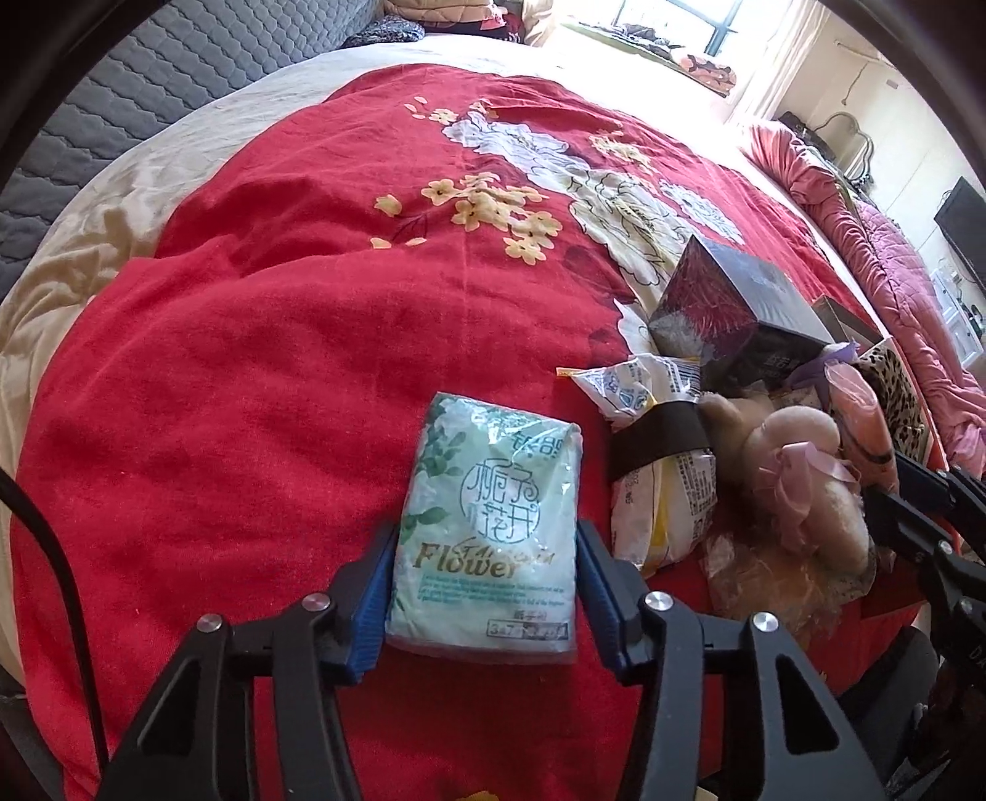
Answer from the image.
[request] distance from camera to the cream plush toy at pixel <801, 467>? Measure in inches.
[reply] 3.6 in.
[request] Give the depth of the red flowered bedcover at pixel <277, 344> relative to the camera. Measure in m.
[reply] 0.126 m.
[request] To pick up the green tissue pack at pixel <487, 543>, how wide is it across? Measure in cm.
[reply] 4.8 cm.
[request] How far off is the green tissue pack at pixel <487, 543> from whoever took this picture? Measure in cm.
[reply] 9.3 cm.
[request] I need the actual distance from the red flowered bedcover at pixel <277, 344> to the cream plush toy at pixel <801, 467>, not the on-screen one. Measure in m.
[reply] 0.192 m.
